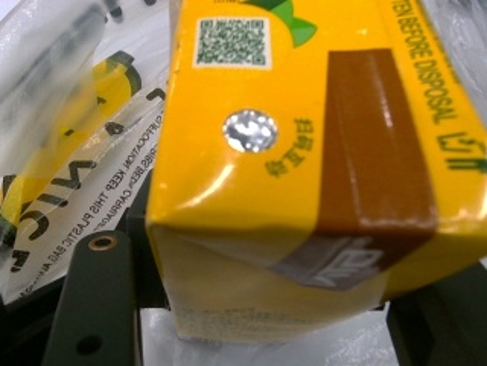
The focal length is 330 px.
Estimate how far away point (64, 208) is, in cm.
11.8
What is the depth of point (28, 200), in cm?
11.8
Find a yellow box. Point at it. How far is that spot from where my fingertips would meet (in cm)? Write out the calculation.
Where the fingertips would meet: pixel (244, 189), depth ≈ 11.2 cm
Yellow box: pixel (308, 224), depth ≈ 4.3 cm
Ahead = object depth − fingertip depth = 4.3 − 11.2 = -6.9 cm
Right of the fingertips ≈ 0.2 cm
Down from the fingertips ≈ 0.4 cm
Distance = √(ahead² + right² + down²) = √((-6.9)² + 0.2² + 0.4²) = 6.9 cm
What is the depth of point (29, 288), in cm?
12.5
